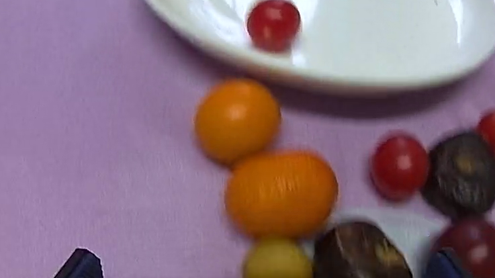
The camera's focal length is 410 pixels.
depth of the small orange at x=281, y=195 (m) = 0.149
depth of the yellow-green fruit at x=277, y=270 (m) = 0.147
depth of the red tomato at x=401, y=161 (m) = 0.176
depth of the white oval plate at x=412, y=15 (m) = 0.272
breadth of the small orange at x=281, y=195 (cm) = 4.3
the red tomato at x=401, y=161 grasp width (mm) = 29
